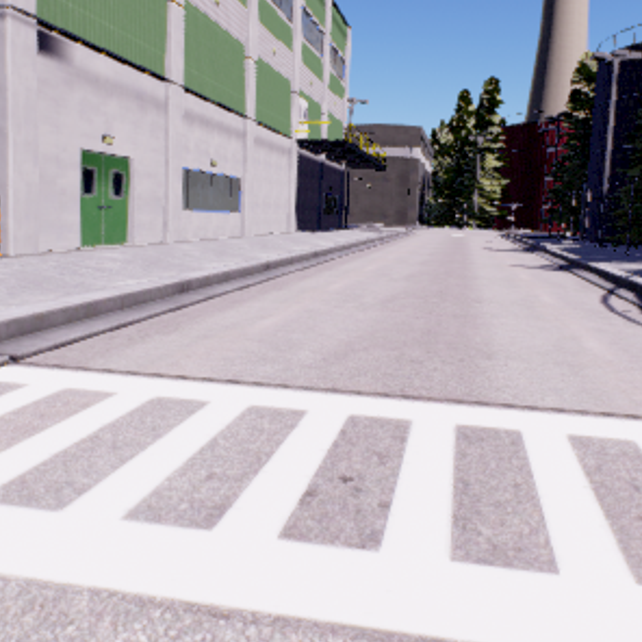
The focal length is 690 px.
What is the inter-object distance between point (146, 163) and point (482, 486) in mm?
19227

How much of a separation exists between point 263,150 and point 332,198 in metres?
19.0

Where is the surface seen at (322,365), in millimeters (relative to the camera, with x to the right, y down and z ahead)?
(18, 377, 6182)

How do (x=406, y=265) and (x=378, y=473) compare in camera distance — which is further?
(x=406, y=265)

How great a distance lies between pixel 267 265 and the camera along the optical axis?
14.6 meters

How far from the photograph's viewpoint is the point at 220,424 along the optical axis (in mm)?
4419

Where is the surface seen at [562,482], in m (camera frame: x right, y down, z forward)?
(1.27, 0.83, 3.64)

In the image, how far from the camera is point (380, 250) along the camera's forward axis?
85.8 ft

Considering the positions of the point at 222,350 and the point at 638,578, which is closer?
the point at 638,578

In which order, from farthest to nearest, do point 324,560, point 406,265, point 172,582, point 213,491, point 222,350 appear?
1. point 406,265
2. point 222,350
3. point 213,491
4. point 324,560
5. point 172,582

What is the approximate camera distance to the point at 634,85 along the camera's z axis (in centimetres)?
4141

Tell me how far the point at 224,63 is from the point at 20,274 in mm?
16752

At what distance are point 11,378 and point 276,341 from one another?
2662mm

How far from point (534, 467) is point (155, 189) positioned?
19.5m

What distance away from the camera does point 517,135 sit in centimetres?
7790

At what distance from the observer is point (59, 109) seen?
16.3m

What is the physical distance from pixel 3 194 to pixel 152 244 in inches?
272

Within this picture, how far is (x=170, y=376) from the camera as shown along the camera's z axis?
564 cm

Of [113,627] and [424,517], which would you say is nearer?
[113,627]

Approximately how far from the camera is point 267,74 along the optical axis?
1275 inches

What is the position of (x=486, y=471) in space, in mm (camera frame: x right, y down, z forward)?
(899, 801, 3757)

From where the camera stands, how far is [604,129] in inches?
1753

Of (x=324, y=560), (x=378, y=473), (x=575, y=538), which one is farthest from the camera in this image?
(x=378, y=473)
